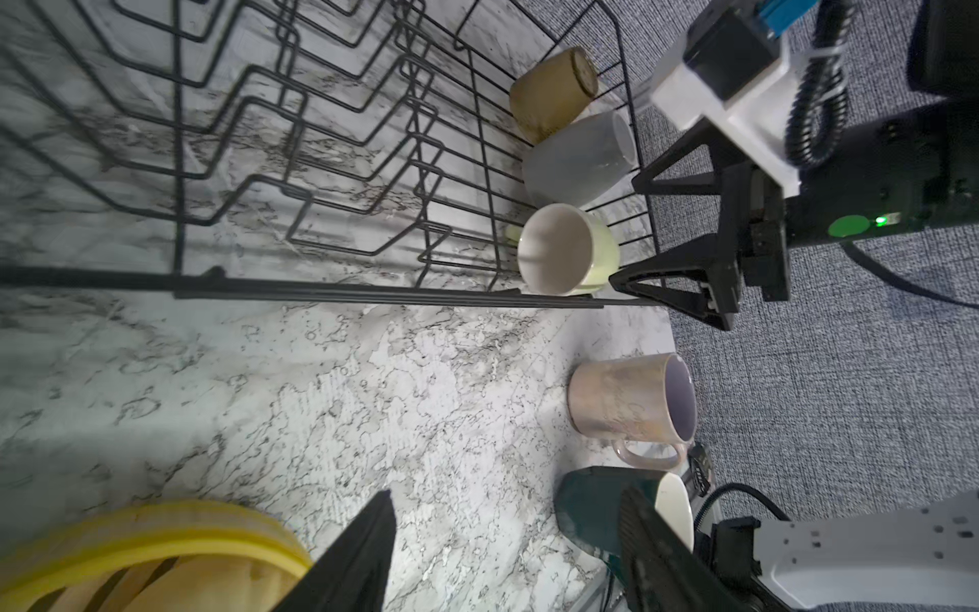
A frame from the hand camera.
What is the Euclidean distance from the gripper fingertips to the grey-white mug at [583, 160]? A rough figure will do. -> Straight-line range from the fingertips to the grey-white mug at [583, 160]: 0.32 meters.
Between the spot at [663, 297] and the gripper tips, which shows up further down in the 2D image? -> The gripper tips are further down in the 2D image.
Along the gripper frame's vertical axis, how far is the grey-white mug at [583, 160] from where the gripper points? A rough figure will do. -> The up/down move of the end effector in its own frame that lines it up with the grey-white mug at [583, 160] is 0.06 meters up.
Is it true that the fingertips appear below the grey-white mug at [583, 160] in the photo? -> Yes.
